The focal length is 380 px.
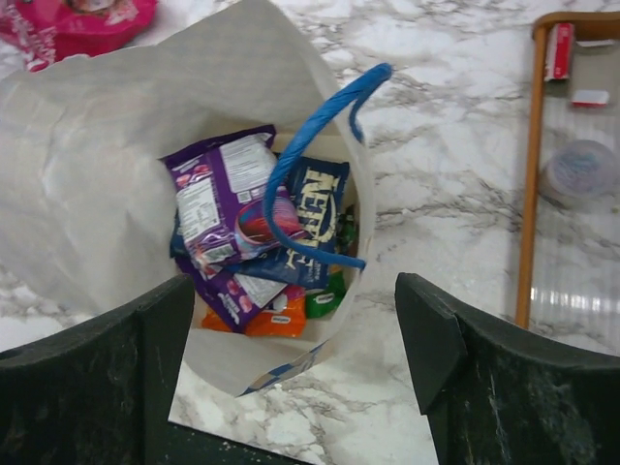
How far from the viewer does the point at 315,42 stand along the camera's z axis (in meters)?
0.53

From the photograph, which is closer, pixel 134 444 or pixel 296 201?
pixel 134 444

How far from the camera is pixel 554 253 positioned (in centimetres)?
42.1

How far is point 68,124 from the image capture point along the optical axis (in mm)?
343

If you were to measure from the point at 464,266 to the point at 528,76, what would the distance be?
0.822 ft

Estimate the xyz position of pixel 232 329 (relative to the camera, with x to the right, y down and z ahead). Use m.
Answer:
(-0.082, 0.099, 0.396)

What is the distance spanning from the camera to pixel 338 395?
17.42 inches

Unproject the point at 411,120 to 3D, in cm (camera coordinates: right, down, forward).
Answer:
(12.6, -14.4, 48.3)

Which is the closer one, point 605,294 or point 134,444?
point 134,444

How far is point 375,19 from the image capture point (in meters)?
0.52

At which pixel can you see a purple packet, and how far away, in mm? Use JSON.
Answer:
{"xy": [218, 189], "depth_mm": 404}

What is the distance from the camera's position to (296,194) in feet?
1.33

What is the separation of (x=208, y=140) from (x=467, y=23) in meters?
0.37

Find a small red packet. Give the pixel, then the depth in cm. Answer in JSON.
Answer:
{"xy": [559, 50], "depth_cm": 42.2}

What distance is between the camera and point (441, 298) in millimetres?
112

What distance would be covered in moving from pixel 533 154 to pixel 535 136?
0.071 ft

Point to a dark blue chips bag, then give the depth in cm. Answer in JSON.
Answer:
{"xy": [318, 205], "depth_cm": 40.0}

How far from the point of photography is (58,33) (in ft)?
1.77

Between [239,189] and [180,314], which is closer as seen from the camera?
[180,314]

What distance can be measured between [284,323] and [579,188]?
335mm
